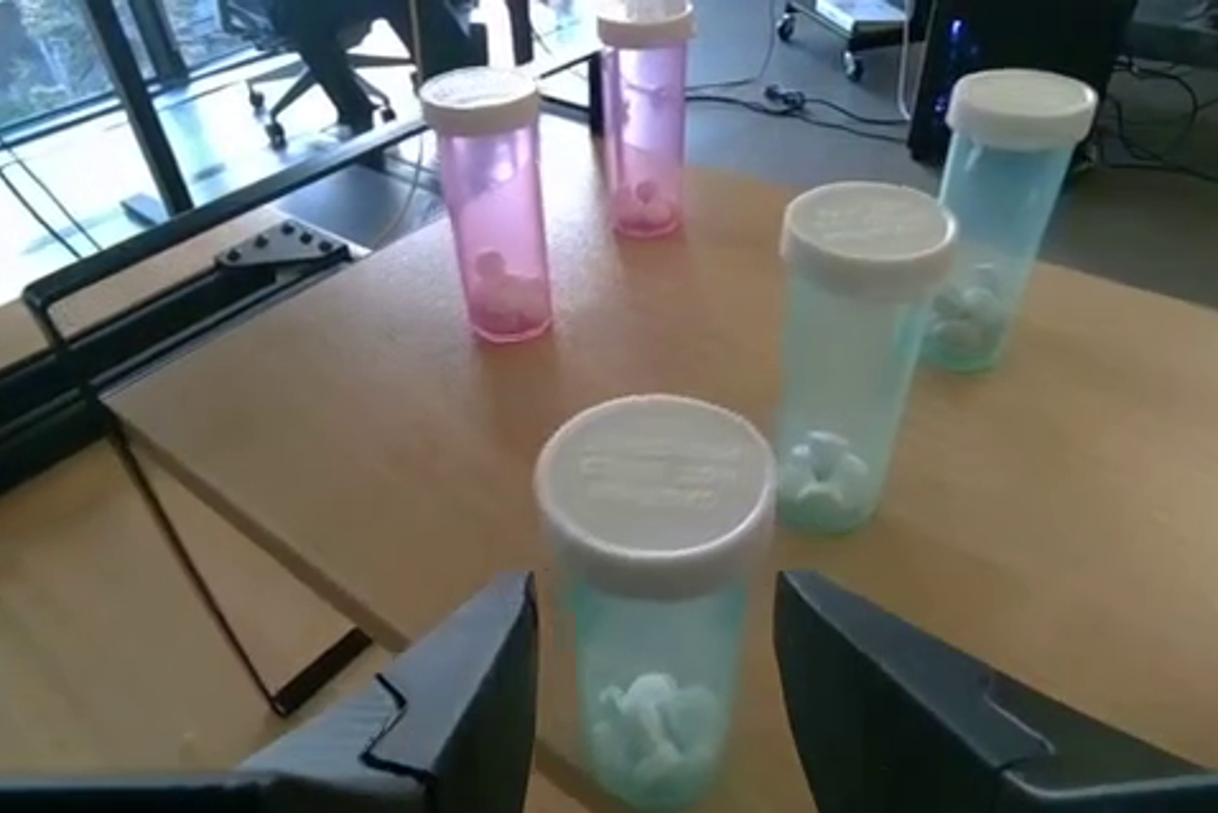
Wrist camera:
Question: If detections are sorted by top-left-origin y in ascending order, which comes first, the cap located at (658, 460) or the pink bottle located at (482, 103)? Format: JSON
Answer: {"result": "the pink bottle"}

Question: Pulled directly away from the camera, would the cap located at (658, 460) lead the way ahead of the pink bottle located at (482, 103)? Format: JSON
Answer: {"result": "no"}

